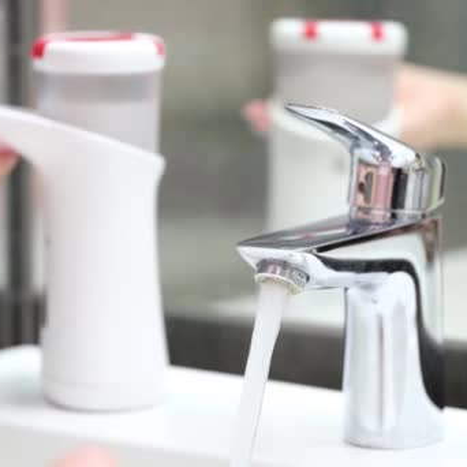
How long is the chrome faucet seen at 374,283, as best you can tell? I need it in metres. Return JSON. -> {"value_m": 0.158}
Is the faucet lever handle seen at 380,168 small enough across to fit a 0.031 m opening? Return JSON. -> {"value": false}
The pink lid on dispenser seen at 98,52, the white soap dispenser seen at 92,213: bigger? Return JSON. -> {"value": "white soap dispenser"}
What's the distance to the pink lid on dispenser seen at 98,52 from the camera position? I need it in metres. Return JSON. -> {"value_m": 0.976}
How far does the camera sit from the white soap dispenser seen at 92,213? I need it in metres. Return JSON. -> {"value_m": 0.983}
